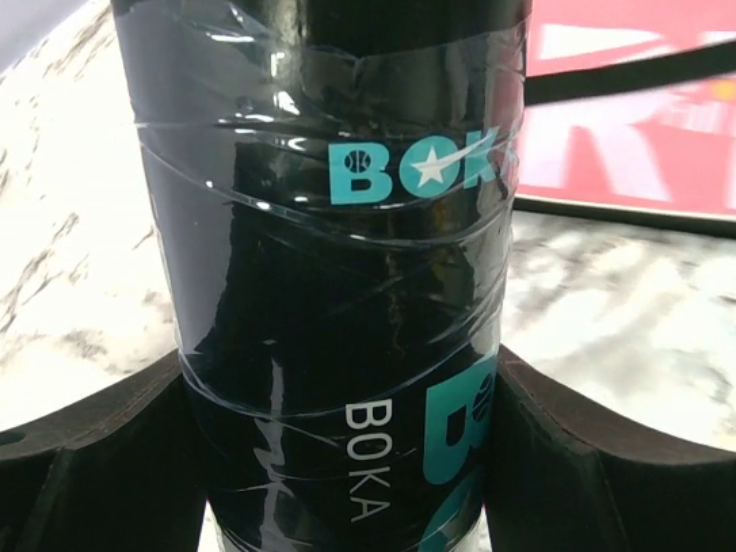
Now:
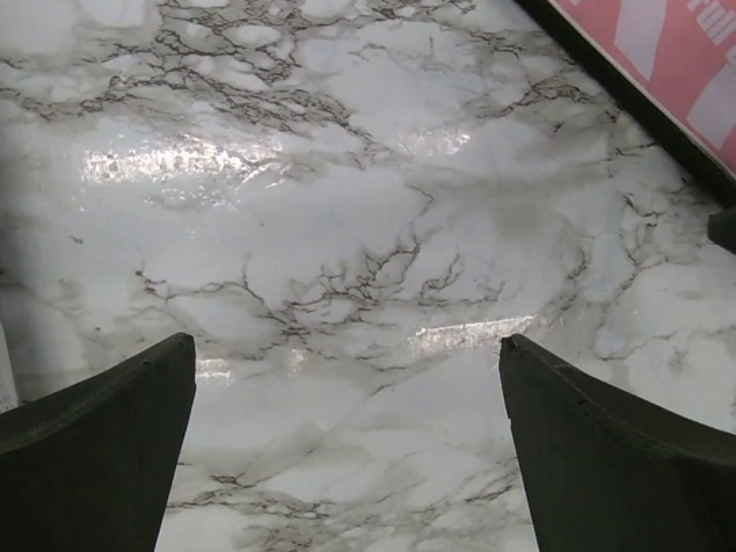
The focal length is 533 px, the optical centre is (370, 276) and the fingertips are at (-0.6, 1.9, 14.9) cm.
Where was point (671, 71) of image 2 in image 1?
[686, 181]
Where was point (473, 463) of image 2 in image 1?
out of view
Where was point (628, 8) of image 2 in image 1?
[617, 164]
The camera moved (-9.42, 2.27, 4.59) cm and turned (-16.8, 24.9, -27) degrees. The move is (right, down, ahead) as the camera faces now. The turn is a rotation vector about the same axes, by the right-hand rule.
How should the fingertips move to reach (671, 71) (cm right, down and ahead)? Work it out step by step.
Same point in image 1: (686, 181)
Lens distortion: small
Without the rotation = (686, 181) rotated by (16.8, -24.9, 27) degrees = (481, 133)
Parallax in x = 481 - 671 = -190 px
Pixels from centre = 481 - 370 = 111 px
Depth = (focal length * move right - pixels from centre * move ahead) / parallax = (533 * (-9.42) - 111 * 4.59) / (-190) = (-5020.86 - 509.49) / (-190) = -5530.35 / (-190) = 29.1 cm
Right of the camera ≈ 16.7 cm
Down from the camera ≈ -11.4 cm
From the fingertips = (right, down, depth) - fingertips = (16.7, -11.4, 29.1) - (-0.6, 1.9, 14.9) = (17.3, -13.3, 14.2) cm
Would the fingertips close on that exact spot? no
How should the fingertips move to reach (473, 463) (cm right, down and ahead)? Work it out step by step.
Same point in image 1: out of view, so can't triangulate
Depth ≈ 32.0 cm
Right of the camera = (x - centre x) * depth / focal length = (473 - 370) * 32.0 / 533 = 6.2 cm
Down from the camera = (y - centre y) * depth / focal length = (463 - 276) * 32.0 / 533 = 11.2 cm
From the fingertips = (right, down, depth) - fingertips = (6.2, 11.2, 32.0) - (-0.6, 1.9, 14.9) = (6.8, 9.3, 17.1) cm
Would the fingertips close on that exact spot? no
